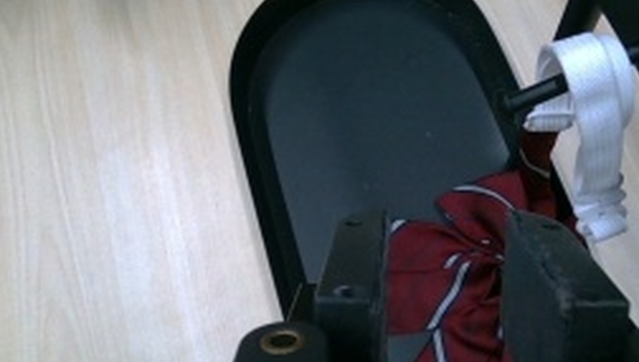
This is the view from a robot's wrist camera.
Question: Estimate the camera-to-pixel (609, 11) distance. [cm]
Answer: 13.9 centimetres or so.

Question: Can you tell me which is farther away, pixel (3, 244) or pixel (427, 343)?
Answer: Probably pixel (3, 244).

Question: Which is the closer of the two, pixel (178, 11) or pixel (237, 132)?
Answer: Pixel (237, 132) is in front.

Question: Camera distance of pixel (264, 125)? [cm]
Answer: The depth is 34.4 centimetres.

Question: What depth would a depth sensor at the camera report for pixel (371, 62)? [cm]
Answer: About 34.6 centimetres from the camera.

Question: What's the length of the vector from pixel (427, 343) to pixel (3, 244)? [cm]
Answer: 25.3 centimetres or so.

